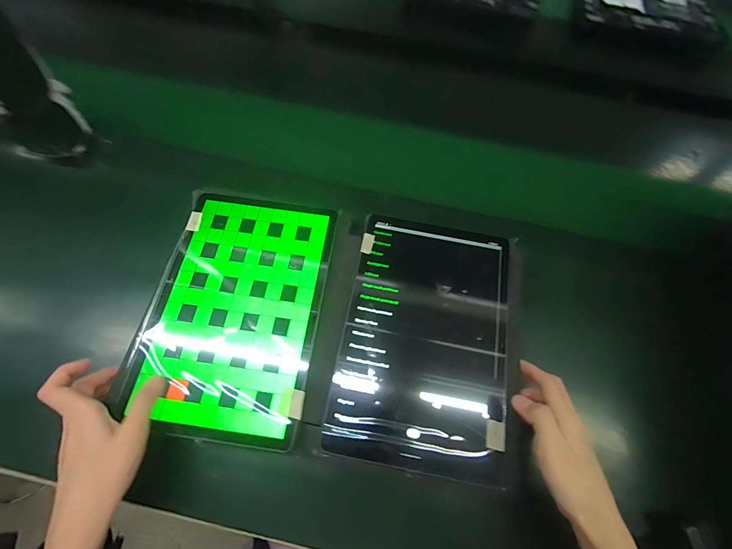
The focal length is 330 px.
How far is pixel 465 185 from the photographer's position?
22.72 inches

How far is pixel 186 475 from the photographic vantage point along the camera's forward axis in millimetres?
307

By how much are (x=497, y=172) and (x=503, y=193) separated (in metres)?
0.036

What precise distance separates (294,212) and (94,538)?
32.4 centimetres

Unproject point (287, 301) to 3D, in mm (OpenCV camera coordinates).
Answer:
(-82, 29, 345)

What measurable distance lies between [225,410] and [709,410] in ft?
1.731

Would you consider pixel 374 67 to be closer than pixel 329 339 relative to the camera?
No

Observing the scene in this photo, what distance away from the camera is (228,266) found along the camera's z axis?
359mm

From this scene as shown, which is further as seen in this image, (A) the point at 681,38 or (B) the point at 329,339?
(A) the point at 681,38

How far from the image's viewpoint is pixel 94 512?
24.6 cm

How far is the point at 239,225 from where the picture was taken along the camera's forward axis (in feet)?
1.235

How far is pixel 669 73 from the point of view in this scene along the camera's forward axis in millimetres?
581

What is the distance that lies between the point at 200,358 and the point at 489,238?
1.102ft

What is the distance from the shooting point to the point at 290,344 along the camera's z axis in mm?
331

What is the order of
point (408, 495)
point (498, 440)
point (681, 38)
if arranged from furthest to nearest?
point (681, 38)
point (408, 495)
point (498, 440)

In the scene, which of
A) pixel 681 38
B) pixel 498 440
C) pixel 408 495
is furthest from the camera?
pixel 681 38

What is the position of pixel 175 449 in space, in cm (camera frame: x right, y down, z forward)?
(-17.4, 15.9, 30.0)

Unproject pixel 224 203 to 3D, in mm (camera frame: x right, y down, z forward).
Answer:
(-166, -83, 387)

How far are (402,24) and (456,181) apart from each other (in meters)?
0.356

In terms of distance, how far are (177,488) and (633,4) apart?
1015 millimetres

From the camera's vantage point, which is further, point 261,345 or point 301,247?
point 301,247

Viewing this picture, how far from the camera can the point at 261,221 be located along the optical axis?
378mm

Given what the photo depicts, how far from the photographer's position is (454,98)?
0.589m
